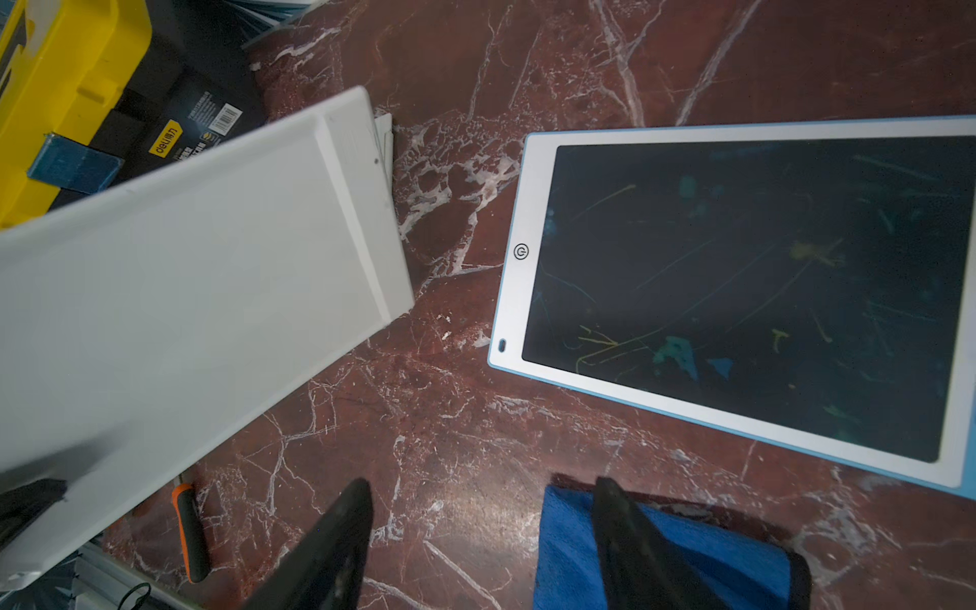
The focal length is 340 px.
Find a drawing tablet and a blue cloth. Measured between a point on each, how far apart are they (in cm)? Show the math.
Drawing tablet: at (737, 282), depth ~ 22.5 cm
Blue cloth: at (740, 566), depth ~ 19.9 cm
Gap in the image plane ~ 15.6 cm
Depth gap = 22.5 - 19.9 = 2.6 cm
Straight-line distance = sqrt(gap in the image plane**2 + depth gap**2) = sqrt(15.6**2 + 2.6**2) = 15.8 cm
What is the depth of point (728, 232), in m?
0.229
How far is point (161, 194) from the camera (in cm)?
13.2
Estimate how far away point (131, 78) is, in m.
0.344
